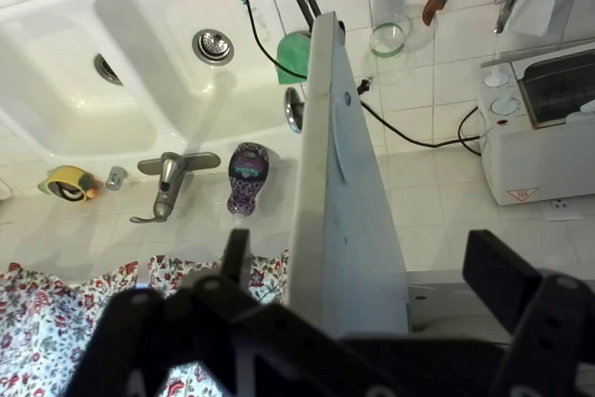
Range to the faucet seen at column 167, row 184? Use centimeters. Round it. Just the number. 92
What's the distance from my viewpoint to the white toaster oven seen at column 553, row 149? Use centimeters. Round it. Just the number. 70
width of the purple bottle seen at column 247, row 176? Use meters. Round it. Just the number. 0.09
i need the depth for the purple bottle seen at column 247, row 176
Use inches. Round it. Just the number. 39
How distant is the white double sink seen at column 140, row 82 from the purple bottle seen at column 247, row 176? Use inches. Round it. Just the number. 13
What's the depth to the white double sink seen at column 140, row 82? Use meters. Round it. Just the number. 0.98
